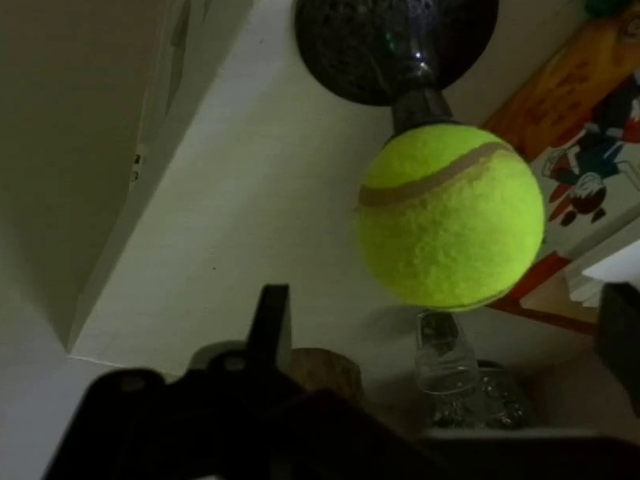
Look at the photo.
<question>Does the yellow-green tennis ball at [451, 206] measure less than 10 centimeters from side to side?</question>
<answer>Yes.</answer>
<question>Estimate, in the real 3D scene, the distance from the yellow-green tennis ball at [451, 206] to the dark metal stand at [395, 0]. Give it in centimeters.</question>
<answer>12</answer>
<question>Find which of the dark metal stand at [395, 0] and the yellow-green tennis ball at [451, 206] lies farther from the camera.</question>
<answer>dark metal stand</answer>
